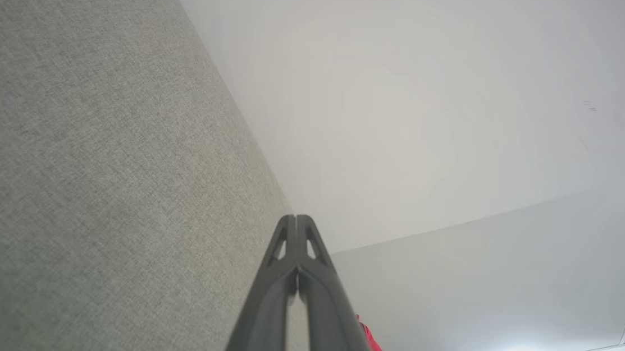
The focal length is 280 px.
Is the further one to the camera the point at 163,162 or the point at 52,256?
the point at 163,162

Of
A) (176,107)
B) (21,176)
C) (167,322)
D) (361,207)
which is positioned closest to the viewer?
(21,176)

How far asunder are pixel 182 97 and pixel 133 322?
0.659 feet

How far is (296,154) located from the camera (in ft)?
2.175

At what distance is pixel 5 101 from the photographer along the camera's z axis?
121mm

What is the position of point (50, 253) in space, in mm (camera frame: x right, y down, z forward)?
(-124, 37, 121)

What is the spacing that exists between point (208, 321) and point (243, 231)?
0.313ft

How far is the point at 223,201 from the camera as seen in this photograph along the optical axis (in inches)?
10.45

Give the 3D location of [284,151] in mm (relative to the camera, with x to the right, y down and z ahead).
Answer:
(-67, -58, 663)

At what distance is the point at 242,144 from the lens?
0.362m

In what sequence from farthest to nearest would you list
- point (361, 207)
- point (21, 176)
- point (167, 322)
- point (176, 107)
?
point (361, 207)
point (176, 107)
point (167, 322)
point (21, 176)

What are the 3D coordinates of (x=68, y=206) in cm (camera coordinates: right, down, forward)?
(-12.7, 1.6, 13.4)

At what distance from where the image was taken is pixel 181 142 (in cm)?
23.6

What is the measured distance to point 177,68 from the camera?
0.911 ft

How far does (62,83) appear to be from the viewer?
15.1cm

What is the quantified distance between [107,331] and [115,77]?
0.545ft

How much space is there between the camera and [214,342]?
199mm

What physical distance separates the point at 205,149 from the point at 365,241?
592 mm

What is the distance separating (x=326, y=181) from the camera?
2.255 ft

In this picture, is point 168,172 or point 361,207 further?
point 361,207

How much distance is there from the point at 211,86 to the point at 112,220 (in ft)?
0.755

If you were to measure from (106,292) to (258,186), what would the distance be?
0.754ft

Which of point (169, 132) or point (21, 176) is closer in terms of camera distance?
point (21, 176)
